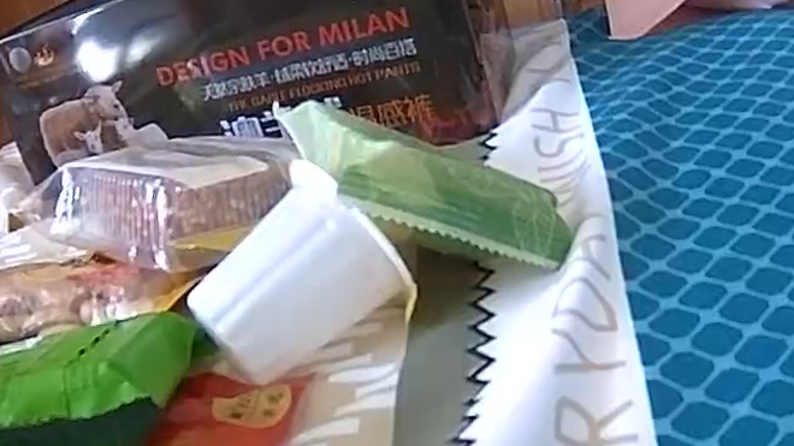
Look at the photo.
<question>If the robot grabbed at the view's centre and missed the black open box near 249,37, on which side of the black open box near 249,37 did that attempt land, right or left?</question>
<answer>Right</answer>
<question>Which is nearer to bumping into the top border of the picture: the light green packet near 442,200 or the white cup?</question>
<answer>The light green packet</answer>
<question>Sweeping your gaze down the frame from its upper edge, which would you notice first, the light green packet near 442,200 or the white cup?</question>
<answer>The light green packet</answer>
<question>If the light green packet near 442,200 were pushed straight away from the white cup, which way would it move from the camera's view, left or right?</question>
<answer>Right</answer>
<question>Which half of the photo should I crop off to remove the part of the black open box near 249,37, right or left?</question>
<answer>Left</answer>
